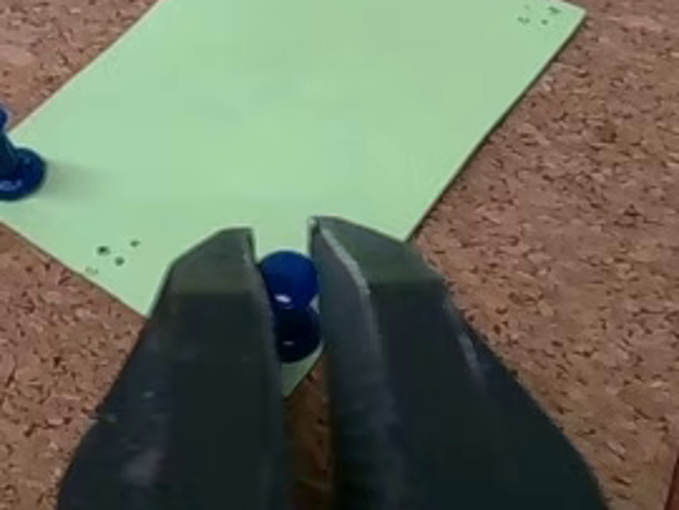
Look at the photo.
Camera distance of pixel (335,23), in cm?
Around 14.6 centimeters.
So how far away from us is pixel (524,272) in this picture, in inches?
Around 4.7 inches.
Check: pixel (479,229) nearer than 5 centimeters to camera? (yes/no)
No.
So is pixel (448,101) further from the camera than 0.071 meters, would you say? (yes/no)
Yes.
